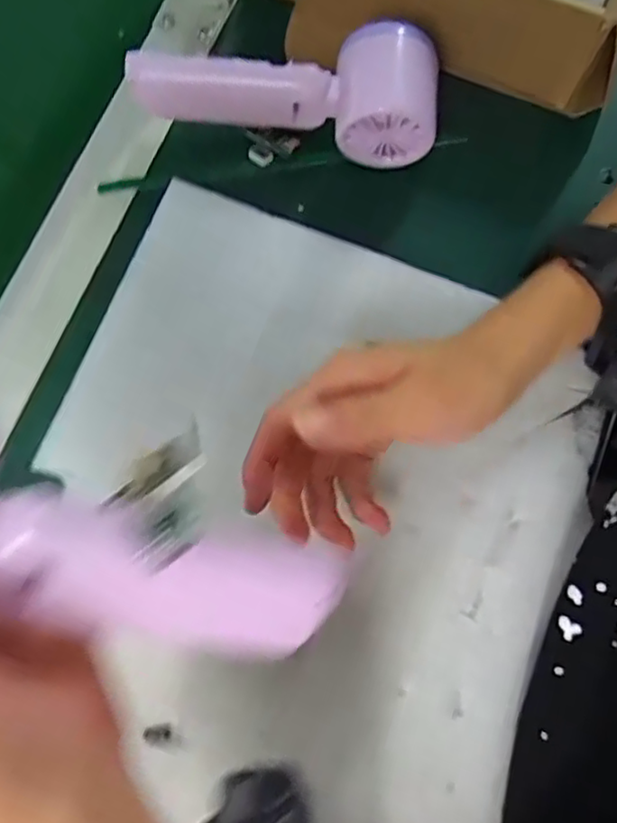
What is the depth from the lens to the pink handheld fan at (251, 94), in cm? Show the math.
Edge pixels: (137, 99), (439, 62)
Actual size across the line of sight ≈ 17.0 cm
Apparent size = √((439 - 137)² + (99 - 62)²) = 304 px
Focal length ≈ 630 px
Distance from the camera = focal length × actual size / apparent size = 630 × 17.0 / 304 = 35.2 cm
